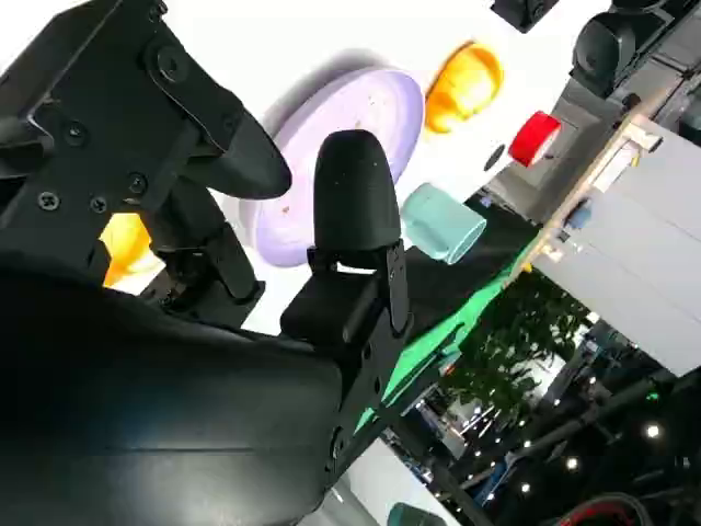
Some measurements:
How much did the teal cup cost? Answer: I can't tell its price from the photo.
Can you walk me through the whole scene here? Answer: Black robotic gripper fingers fill the left side and reach over a white tabletop that holds a pale purple oval dish, a light teal cup, a red roll-shaped item and some yellow-orange objects. The view is tilted, and beyond the table there is a bright green strip, some leafy greenery and a dark area dotted with lights.
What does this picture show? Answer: It shows a black robot gripper above a white table with colourful dishes and other small items, in a large indoor space.
Range to the plate at (362, 110)? Round it. Answer: Maybe 0.4 meters.
